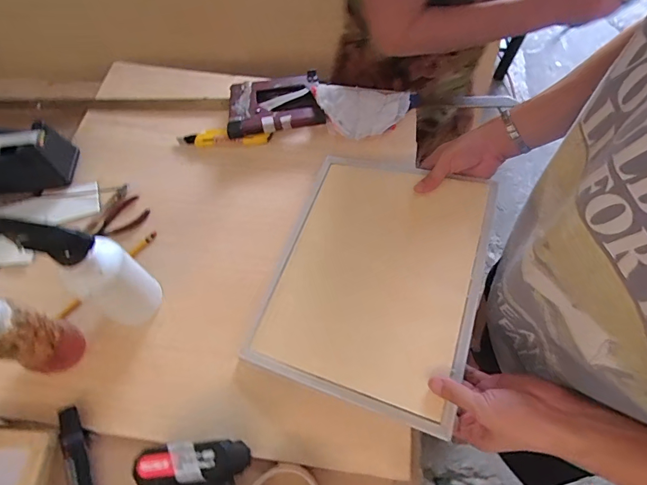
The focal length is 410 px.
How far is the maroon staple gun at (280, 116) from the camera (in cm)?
71.3
